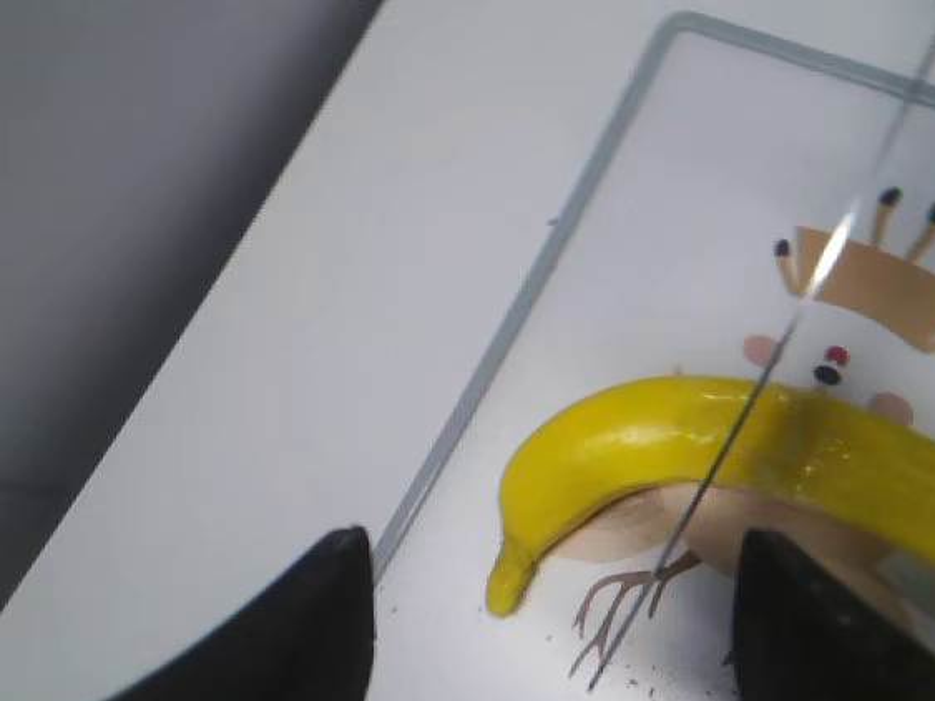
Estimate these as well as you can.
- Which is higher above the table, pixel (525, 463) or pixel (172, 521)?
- Pixel (525, 463)
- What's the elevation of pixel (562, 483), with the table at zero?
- 31 mm
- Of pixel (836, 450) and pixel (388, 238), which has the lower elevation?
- Pixel (388, 238)
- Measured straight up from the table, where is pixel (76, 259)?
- 18 mm
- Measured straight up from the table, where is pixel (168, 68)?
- 23 mm
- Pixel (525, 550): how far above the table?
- 27 mm
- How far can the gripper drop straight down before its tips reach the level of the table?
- 155 mm
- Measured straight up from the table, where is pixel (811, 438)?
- 24 mm
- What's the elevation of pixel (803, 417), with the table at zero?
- 20 mm
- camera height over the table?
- 275 mm
